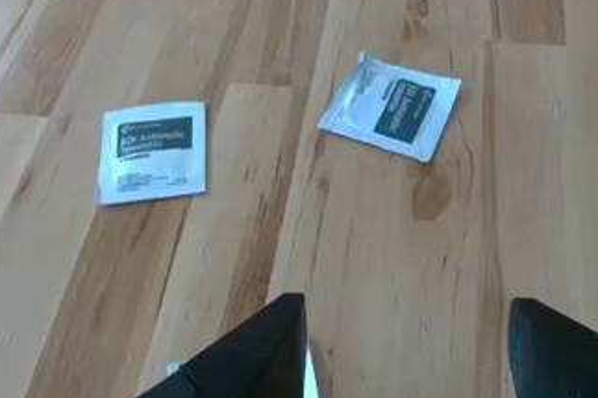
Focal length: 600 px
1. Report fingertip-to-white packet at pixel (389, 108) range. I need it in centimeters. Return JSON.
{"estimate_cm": 21}
